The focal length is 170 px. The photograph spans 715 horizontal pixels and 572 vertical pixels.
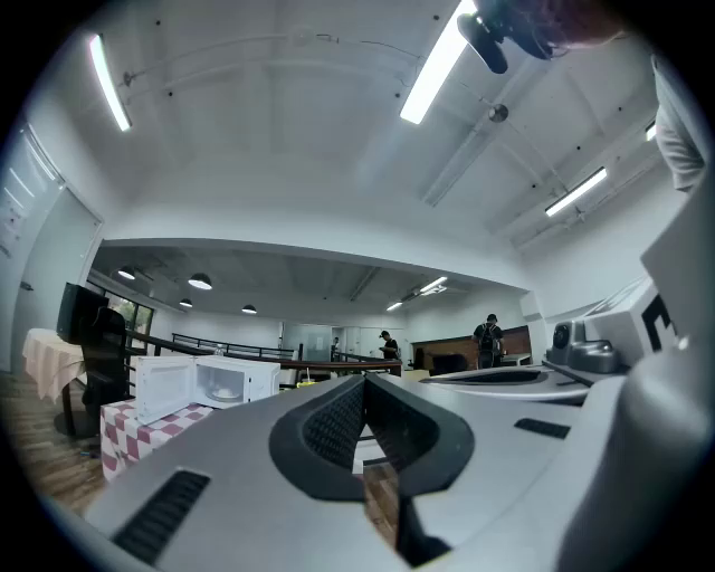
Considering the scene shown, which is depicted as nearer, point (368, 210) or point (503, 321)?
point (368, 210)

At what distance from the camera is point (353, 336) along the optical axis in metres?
5.371

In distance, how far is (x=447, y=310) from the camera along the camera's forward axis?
506.2cm

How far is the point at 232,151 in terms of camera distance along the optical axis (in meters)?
1.743

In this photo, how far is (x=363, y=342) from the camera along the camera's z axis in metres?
5.347

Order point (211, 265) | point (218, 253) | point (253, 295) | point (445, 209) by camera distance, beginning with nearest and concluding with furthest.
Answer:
point (445, 209), point (218, 253), point (211, 265), point (253, 295)

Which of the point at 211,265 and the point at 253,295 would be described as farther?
the point at 253,295

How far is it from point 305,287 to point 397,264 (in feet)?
12.706

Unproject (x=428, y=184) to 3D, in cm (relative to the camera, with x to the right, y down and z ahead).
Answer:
(108.7, -165.1, 230.4)

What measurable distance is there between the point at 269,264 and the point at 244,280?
1.520 metres

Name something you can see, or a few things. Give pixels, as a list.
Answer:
- microwave (207, 385)

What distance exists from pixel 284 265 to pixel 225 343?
3419mm

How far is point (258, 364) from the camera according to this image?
74.6cm

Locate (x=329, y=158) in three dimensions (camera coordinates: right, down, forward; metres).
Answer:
(-0.420, -1.835, 1.988)

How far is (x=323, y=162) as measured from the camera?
6.717 ft

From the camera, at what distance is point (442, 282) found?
420.7 cm

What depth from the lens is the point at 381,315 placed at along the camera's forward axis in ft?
18.870

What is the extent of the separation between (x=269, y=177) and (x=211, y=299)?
5039 mm
